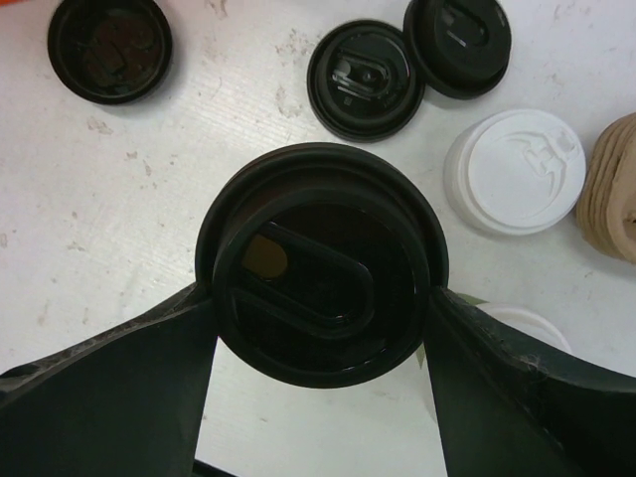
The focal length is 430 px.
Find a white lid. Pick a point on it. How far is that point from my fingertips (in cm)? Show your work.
Where the fingertips would meet: at (319, 290), depth ≈ 14.9 cm
White lid: at (516, 158), depth ≈ 29.6 cm
Forward = object depth - fingertip depth = 29.6 - 14.9 = 14.7 cm
Right of the fingertips ≈ 13.3 cm
Down from the fingertips ≈ -7.3 cm
Distance = sqrt(forward^2 + right^2 + down^2) = sqrt(14.7^2 + 13.3^2 + (-7.3)^2) = 21.1 cm
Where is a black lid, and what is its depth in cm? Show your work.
Pixel: (109, 40)
Edge pixels: (49, 52), (171, 52)
Span in the image = 171 - 49 = 122 px
Actual span ≈ 8.8 cm
Depth = focal length * actual span / span in the image = 430 * 8.8 / 122 = 31.0 cm
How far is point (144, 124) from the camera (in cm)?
34.3
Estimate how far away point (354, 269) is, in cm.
13.5
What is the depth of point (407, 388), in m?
0.362
